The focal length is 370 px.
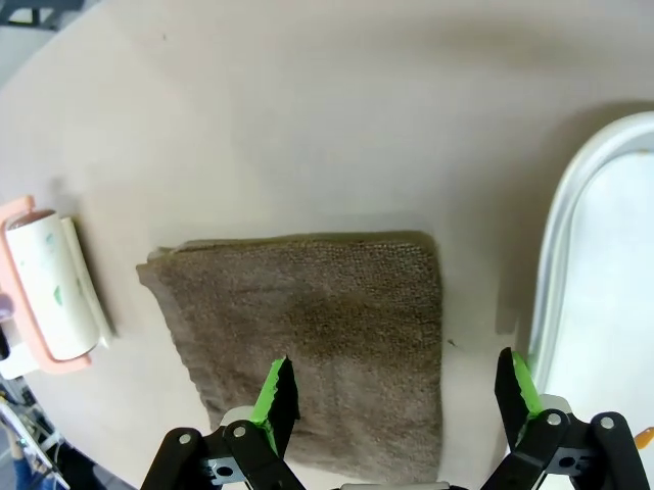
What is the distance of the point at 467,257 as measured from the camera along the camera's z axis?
141mm

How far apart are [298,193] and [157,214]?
0.301 ft

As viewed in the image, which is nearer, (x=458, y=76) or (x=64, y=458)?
(x=458, y=76)

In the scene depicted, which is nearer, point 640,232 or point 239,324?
point 640,232

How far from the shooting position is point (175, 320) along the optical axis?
207mm

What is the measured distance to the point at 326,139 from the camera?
14.5 centimetres

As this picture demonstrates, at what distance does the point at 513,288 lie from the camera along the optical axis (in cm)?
13.7

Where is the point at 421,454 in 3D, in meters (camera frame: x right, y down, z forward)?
(0.054, 0.107, 0.177)

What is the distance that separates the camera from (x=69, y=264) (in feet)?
0.728

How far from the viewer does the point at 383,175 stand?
142mm

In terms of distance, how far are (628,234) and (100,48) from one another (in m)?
0.284

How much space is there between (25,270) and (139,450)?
0.277m

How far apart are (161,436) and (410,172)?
333mm

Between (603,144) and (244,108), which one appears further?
(244,108)

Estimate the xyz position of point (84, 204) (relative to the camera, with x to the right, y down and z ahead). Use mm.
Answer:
(-167, -37, 224)

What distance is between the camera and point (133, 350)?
266 millimetres

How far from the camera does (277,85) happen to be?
144mm

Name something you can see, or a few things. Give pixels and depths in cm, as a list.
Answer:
- cloth (328, 328): 17.0 cm
